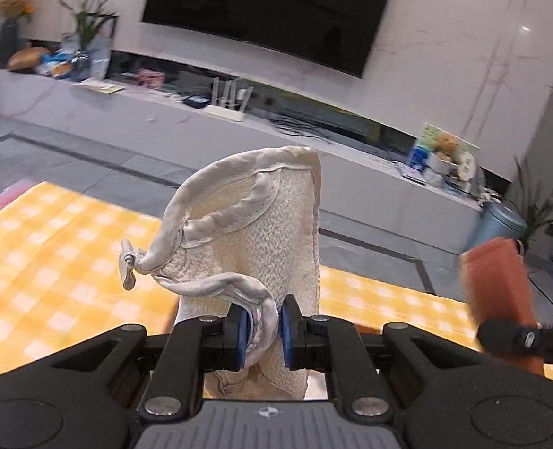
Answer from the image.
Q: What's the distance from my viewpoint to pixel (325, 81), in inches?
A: 68.4
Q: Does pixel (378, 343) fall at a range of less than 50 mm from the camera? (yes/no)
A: no
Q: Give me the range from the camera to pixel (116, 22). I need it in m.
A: 1.636
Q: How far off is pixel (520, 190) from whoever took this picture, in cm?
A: 188.0
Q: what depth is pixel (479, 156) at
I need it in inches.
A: 71.8
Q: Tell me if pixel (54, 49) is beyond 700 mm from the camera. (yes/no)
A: yes
